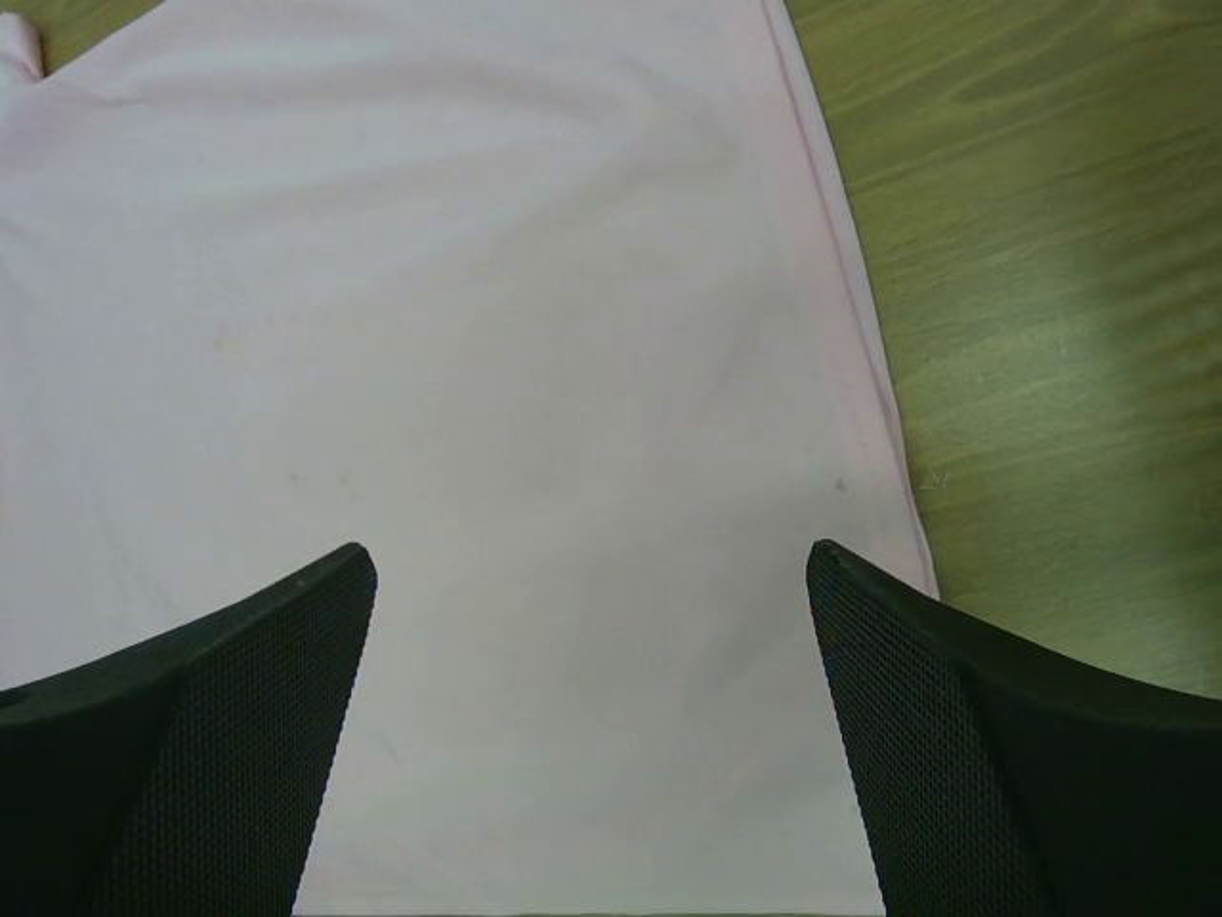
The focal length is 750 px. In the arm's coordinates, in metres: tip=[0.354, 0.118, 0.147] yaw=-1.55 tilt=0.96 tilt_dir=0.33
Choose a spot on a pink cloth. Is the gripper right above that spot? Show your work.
Pink cloth: pixel (478, 287)
Where the gripper would land: (744, 525)
Error right in the image ≈ -0.108 m
Error up in the image ≈ 0.096 m
Image right, in the arm's axes = (cos(yaw), sin(yaw)) = (cos(-1.55), sin(-1.55)) = (0.021, -1.000)
Image up, in the arm's axes = (-sin(yaw), cos(yaw)) = (1.000, 0.021)
Move = error right · image right + error up · image up = -0.108 · (0.021, -1.000) + 0.096 · (1.000, 0.021) = (0.094, 0.110) m
Target = tip + move = (0.354, 0.118) + (0.094, 0.110) = (0.448, 0.228) m
Length of the move = √(0.094² + 0.110²) = 0.145 m
Lined up (within 0.02 m)? 0.145 ≥ 0.02, so no
